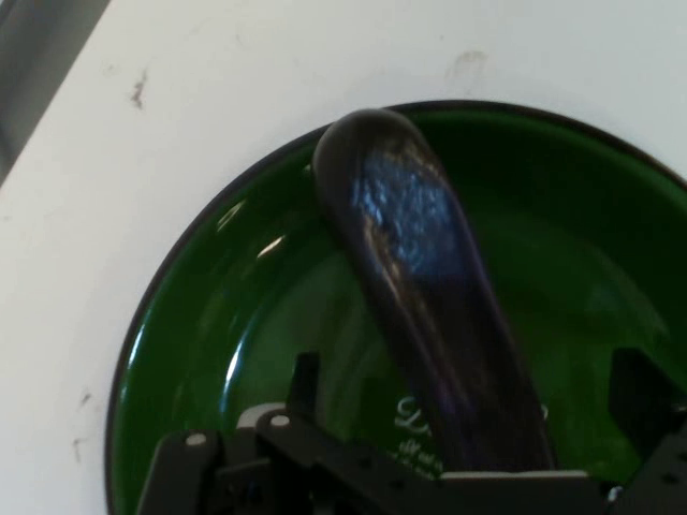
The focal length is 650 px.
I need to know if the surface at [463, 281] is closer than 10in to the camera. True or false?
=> True
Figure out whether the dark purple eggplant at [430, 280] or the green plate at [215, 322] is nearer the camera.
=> dark purple eggplant
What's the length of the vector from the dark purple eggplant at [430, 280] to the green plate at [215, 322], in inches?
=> 4.0
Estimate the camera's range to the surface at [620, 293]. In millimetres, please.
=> 234
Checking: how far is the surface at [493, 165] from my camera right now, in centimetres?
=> 24.3
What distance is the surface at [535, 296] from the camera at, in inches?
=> 9.4
